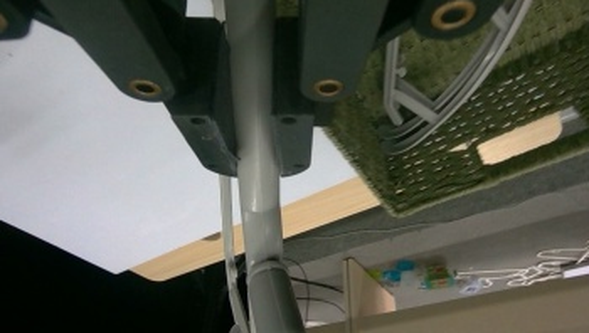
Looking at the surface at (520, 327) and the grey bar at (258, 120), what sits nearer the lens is the grey bar at (258, 120).
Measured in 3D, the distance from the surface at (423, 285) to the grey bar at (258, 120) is 216.3 cm.
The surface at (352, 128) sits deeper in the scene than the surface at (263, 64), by 24.3 cm.
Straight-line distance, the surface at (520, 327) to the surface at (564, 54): 134.3 cm.
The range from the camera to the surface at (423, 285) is 202.1 cm.
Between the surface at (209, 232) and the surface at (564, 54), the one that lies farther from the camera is the surface at (209, 232).
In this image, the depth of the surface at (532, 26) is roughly 32.7 cm.
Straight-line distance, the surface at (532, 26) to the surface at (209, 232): 50.9 cm.
